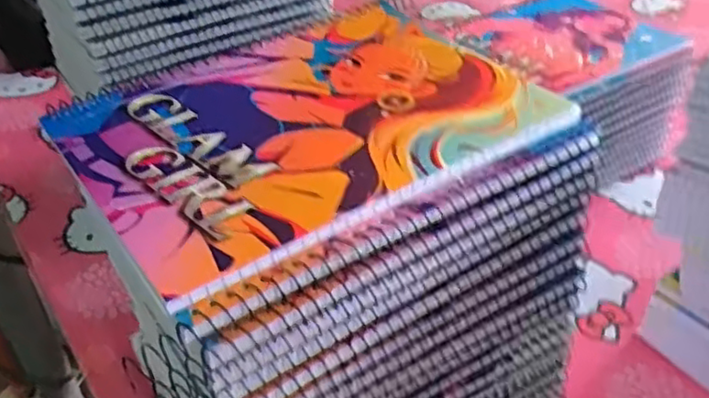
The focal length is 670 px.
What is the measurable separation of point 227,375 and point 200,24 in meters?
0.350

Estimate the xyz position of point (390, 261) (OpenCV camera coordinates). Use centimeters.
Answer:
(1.3, 2.4, 25.2)

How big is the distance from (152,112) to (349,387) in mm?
151

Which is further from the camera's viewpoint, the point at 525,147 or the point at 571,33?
the point at 571,33

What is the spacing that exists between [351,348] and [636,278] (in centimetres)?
34.8

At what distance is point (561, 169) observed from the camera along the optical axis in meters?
0.293

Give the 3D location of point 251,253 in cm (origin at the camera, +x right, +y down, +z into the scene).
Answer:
(-3.5, 1.9, 23.2)

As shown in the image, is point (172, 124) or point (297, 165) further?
point (172, 124)

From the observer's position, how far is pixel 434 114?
0.302m

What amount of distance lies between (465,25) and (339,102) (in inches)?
14.47

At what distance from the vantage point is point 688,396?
1.447ft

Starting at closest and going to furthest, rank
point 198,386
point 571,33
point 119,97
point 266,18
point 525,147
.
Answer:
point 198,386
point 525,147
point 119,97
point 266,18
point 571,33

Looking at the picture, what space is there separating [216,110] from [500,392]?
203mm

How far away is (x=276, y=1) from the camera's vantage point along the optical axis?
533 millimetres

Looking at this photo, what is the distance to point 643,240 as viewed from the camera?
0.559m

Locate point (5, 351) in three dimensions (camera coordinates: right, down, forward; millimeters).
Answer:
(-458, 200, 878)

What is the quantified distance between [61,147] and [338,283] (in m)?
0.135

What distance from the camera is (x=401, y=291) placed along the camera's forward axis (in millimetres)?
266

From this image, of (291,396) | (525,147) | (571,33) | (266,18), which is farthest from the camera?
(571,33)

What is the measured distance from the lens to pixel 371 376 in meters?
0.280

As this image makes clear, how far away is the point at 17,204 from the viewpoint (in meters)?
0.626

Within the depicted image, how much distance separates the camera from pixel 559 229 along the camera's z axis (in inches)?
12.54

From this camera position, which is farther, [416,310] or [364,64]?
[364,64]
